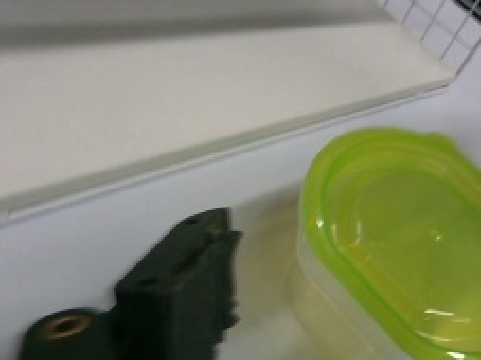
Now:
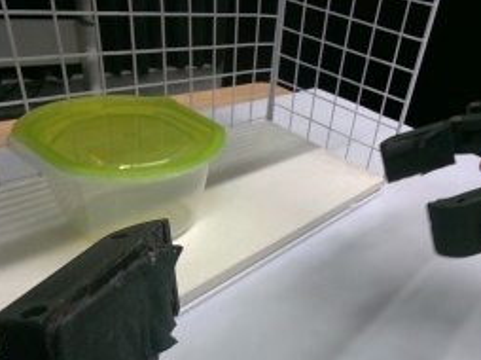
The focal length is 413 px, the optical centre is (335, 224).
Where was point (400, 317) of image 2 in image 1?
hidden
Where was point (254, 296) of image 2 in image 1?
[306, 158]
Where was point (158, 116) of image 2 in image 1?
out of view
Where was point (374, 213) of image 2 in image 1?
[436, 109]
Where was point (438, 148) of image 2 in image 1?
moved
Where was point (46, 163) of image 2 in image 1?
out of view
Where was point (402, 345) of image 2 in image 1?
hidden
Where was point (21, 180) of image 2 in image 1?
out of view
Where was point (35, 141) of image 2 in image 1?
out of view
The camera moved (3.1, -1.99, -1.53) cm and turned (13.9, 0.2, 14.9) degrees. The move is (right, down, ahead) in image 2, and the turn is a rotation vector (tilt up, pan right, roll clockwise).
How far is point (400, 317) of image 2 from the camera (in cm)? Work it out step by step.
Same point in image 1: hidden, so can't triangulate
Estimated depth: about 26.9 cm
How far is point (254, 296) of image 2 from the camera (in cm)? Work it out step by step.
Same point in image 1: (306, 158)
Lens distortion: small
Without the rotation = (306, 158) rotated by (-13.9, -0.2, -14.9) degrees = (302, 268)
Shift in x = 302 - 254 = 48 px
Pixels from centre = 302 - 335 = -33 px
Depth = (focal length * move right - pixels from centre * move ahead) / shift = (413 * 3.1 - (-33) * (-1.53)) / 48 = (1280.3 - 50.49) / 48 = 1229.81 / 48 = 25.6 cm
